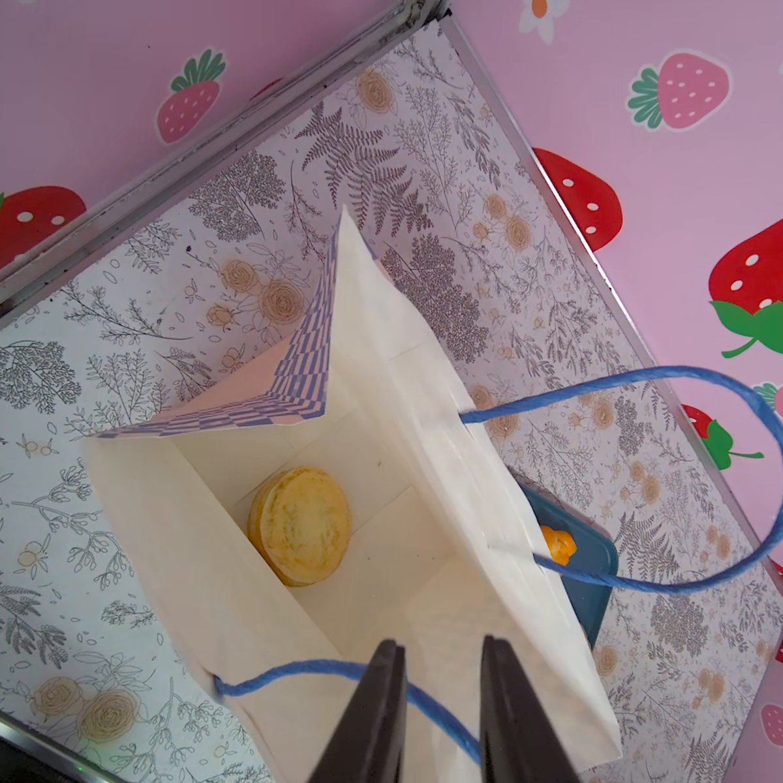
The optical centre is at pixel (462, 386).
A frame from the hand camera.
How is the pale round bun positioned relative to the camera? Give its x, y, z in millimetres, where the axes are x right, y down, z forward. (-124, 85, 366)
